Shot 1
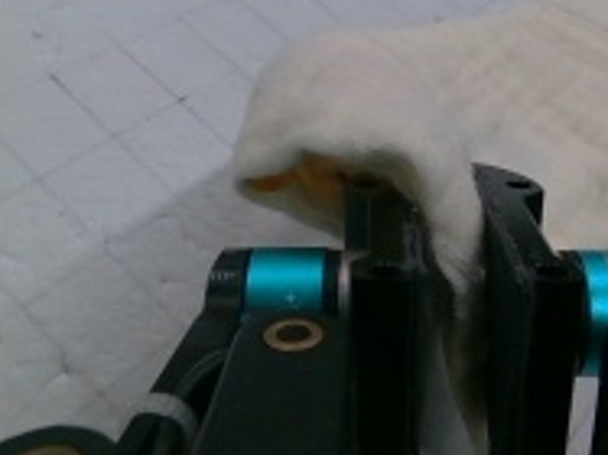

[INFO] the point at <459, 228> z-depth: 103 millimeters
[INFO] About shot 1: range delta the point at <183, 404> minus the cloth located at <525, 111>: -113 millimeters
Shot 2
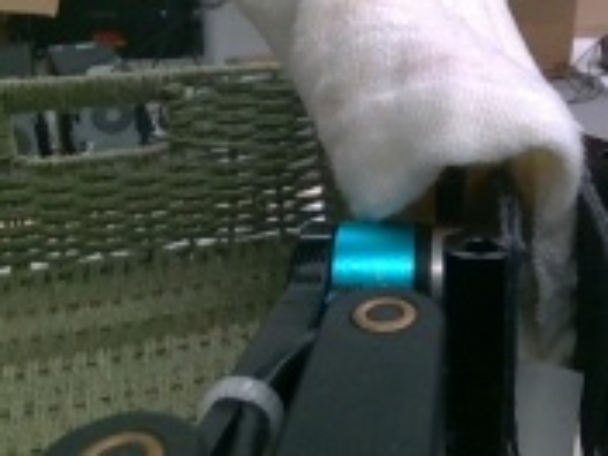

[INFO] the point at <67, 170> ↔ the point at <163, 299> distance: 90 millimeters
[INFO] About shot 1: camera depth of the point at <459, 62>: 191 millimeters
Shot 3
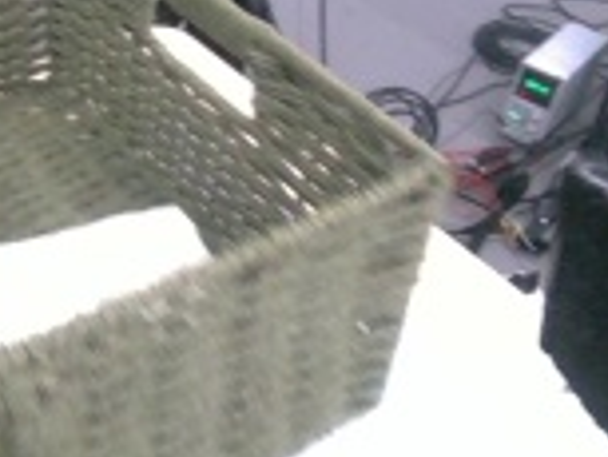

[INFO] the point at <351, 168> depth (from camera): 303 millimeters
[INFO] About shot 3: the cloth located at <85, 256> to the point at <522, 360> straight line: 189 millimeters
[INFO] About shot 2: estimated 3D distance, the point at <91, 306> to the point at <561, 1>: 2391 millimeters
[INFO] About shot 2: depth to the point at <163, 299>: 446 millimeters
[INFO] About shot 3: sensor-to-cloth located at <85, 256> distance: 350 millimeters
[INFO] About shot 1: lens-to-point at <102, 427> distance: 130 millimeters
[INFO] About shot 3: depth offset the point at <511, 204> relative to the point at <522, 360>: 1103 millimeters
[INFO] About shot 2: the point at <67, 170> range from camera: 451 millimeters
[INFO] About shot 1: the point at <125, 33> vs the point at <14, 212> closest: The point at <14, 212>
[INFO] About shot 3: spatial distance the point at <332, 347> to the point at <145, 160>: 172 millimeters
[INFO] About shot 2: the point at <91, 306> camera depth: 445 millimeters
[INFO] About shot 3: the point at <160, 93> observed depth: 391 millimeters
